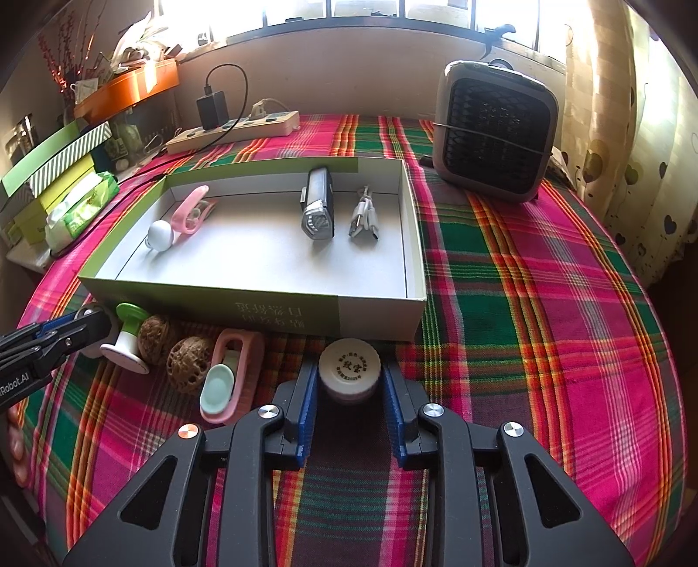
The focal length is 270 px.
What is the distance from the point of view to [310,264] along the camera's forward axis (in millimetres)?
173

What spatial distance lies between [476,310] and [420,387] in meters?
0.079

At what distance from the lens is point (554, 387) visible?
0.112m

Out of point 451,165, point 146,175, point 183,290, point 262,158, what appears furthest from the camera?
point 146,175

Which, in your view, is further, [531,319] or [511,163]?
[511,163]

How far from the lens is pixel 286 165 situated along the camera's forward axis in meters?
0.211

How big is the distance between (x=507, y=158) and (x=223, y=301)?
25.1 centimetres

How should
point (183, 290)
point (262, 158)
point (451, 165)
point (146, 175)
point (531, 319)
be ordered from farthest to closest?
point (146, 175)
point (262, 158)
point (451, 165)
point (531, 319)
point (183, 290)

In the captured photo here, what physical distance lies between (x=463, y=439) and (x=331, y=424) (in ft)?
0.214

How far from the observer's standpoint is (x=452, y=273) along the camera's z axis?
0.167 metres

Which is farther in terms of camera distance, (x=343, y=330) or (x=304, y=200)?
(x=304, y=200)

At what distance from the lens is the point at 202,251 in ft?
0.609

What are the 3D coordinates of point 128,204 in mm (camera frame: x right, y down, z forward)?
(-301, -121, 263)

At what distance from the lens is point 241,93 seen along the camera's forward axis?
1.435 ft

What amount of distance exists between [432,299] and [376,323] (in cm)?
4.9

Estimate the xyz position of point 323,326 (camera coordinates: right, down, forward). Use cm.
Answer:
(-1.1, 1.6, 12.9)

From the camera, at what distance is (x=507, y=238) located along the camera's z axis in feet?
0.632

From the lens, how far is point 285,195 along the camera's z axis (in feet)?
0.748

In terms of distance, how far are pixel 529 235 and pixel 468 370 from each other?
0.506 ft

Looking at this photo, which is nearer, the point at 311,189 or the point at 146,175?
the point at 311,189

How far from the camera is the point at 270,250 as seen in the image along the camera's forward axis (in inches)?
7.19

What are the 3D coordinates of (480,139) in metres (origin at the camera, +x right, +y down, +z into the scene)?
(0.120, -0.138, 0.192)

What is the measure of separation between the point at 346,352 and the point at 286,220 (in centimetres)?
13.0
